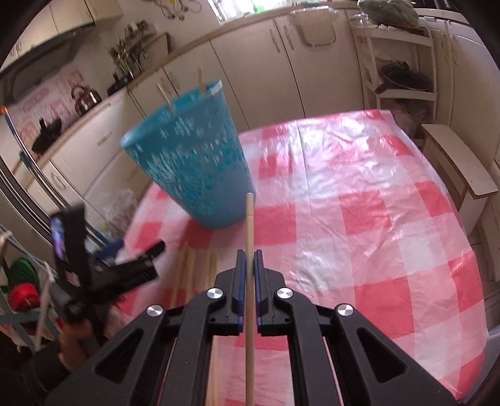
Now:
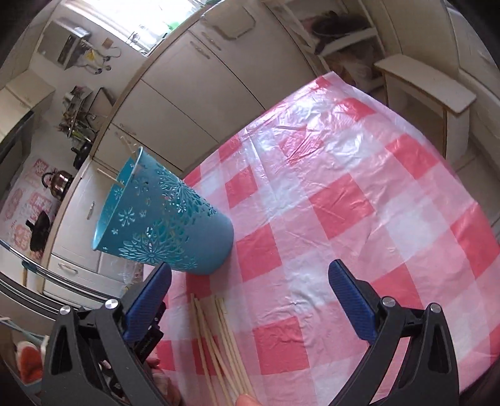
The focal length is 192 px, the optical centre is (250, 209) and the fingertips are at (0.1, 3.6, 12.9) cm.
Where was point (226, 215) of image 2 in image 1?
[253, 182]
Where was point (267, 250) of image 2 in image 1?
[285, 224]
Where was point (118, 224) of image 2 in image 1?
[172, 129]
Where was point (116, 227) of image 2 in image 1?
[168, 131]
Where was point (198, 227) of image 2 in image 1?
[233, 175]
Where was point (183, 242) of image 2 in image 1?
[216, 180]
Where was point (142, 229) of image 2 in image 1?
[190, 145]
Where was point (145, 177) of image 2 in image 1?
[217, 104]
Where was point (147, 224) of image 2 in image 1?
[197, 143]
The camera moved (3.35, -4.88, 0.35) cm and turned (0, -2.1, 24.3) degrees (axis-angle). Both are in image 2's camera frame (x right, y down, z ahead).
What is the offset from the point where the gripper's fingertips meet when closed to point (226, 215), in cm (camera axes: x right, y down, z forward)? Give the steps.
In image 1: (253, 182)
Lens distortion: small
Corrected for the turn = (253, 182) rotated by (0, 2.1, -24.3) degrees = (248, 182)
Shift in y = 182 - 215 = -33 px
Pixels from centre = 182 - 209 = -27 px
Depth = (focal length × move down - pixels from centre × move ahead) / shift = (192 × (-4.88) - (-27) × 0.35) / (-33) = (-936.96 - (-9.45)) / (-33) = -927.51 / (-33) = 28.1 cm
Right of the camera = (x - centre x) × depth / focal length = (226 - 250) × 28.1 / 192 = -3.5 cm
Down from the camera = (y - centre y) × depth / focal length = (215 - 209) × 28.1 / 192 = 0.9 cm
From the fingertips = (right, down, depth) - fingertips = (-3.5, 0.9, 28.1) - (0.1, 3.6, 12.9) = (-3.6, -2.7, 15.2) cm
Between the fingers? no
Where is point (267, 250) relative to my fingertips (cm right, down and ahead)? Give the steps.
In image 1: (285, 224)
Lens distortion: small
Corrected for the turn = (285, 224) rotated by (0, 2.1, -24.3) degrees = (295, 207)
Shift in y = 207 - 250 = -43 px
Pixels from centre = 207 - 209 = -2 px
Depth = (focal length × move down - pixels from centre × move ahead) / shift = (192 × (-4.88) - (-2) × 0.35) / (-43) = (-936.96 - (-0.7)) / (-43) = -936.26 / (-43) = 21.8 cm
Right of the camera = (x - centre x) × depth / focal length = (267 - 250) × 21.8 / 192 = 1.9 cm
Down from the camera = (y - centre y) × depth / focal length = (250 - 209) × 21.8 / 192 = 4.7 cm
From the fingertips = (right, down, depth) - fingertips = (1.9, 4.7, 21.8) - (0.1, 3.6, 12.9) = (1.8, 1.1, 8.9) cm
Between the fingers? no
